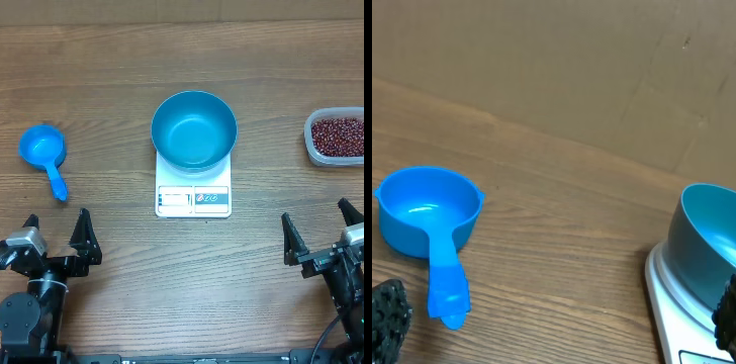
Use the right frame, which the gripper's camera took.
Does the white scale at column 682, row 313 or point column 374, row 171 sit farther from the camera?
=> Point column 374, row 171 is more distant.
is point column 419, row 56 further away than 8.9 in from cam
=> Yes
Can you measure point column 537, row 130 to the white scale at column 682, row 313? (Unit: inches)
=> approx 15.7 in
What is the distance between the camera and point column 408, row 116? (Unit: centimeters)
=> The camera is 48.9 cm from point column 408, row 116.
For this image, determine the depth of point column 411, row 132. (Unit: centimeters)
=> It's 45.6 cm away.
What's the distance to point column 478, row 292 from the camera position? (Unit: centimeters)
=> The camera is 28.6 cm from point column 478, row 292.
